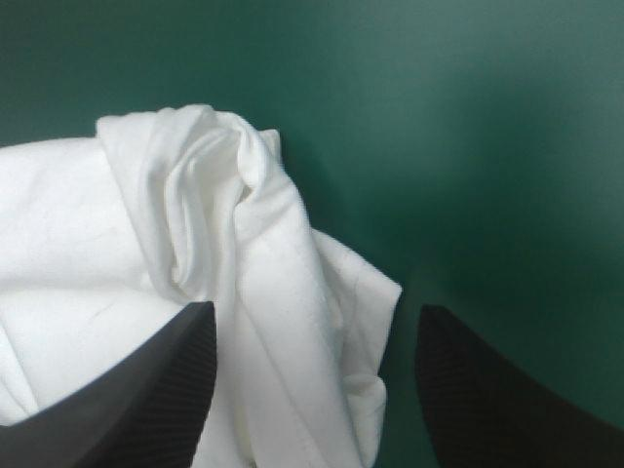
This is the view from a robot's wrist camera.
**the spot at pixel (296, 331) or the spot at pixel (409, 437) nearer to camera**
spot at pixel (296, 331)

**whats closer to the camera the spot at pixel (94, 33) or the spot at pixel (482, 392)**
spot at pixel (482, 392)

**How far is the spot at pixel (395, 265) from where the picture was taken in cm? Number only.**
15.1

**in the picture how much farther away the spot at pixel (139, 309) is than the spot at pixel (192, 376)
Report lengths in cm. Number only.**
4.1

